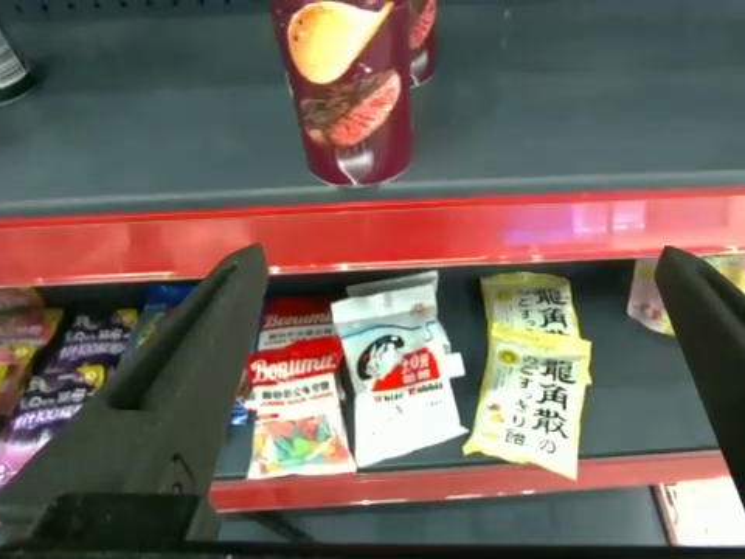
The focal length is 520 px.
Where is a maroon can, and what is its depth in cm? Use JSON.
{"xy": [340, 36], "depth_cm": 23.2}
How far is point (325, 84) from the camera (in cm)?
25.0
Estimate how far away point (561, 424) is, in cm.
62.3
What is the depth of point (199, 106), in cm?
37.6
